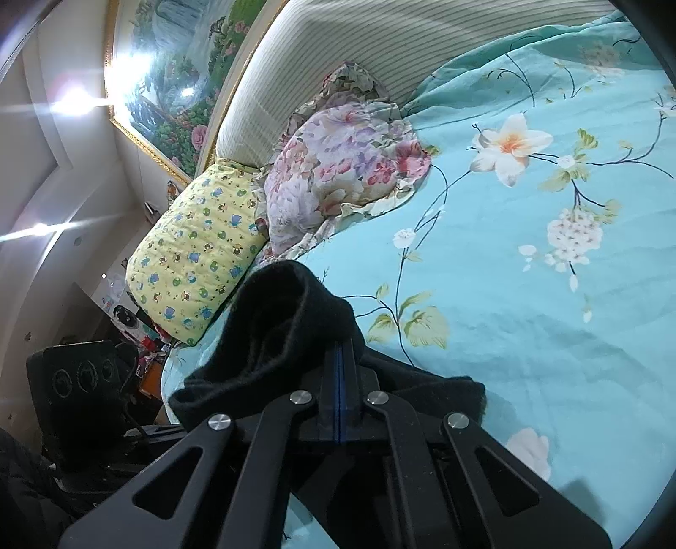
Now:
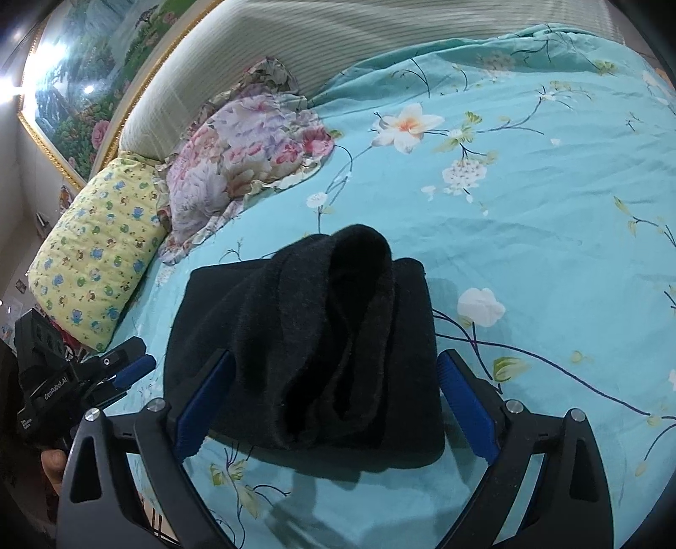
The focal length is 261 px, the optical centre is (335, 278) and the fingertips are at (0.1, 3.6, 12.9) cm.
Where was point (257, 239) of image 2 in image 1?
[341, 274]
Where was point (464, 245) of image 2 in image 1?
[546, 364]
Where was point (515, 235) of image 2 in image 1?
[612, 367]
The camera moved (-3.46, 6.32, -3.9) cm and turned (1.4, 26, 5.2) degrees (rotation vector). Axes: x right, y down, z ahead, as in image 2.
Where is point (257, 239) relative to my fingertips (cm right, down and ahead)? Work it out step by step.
Match in image 1: (341, 274)
Lens distortion: small
With the camera's turn undone = (341, 274) rotated by (-1.4, -26, -5.2) degrees = (215, 286)
Disparity in y = 286 - 239 = 47 px
Pixels from centre = 286 - 278 = 8 px
Depth = (focal length × move down - pixels from centre × move ahead) / disparity = (261 × 6.32 - 8 × (-3.9)) / 47 = (1649.52 - (-31.2)) / 47 = 1680.72 / 47 = 35.8 cm
Right of the camera ≈ -11.0 cm
Down from the camera ≈ -5.6 cm
From the fingertips = (right, down, depth) - fingertips = (-11.0, -5.6, 35.8) - (0.1, 3.6, 12.9) = (-11.1, -9.2, 22.9) cm
Would closing now pinch that exact spot? no
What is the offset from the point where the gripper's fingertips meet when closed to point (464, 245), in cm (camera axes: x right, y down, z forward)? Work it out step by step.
Match in image 1: (546, 364)
Lens distortion: too large to triangulate
Depth ≈ 17.2 cm
Right of the camera ≈ 9.4 cm
Down from the camera ≈ -2.4 cm
From the fingertips = (right, down, depth) - fingertips = (9.4, -2.4, 17.2) - (0.1, 3.6, 12.9) = (9.3, -6.0, 4.3) cm
Would closing now pinch that exact spot? no
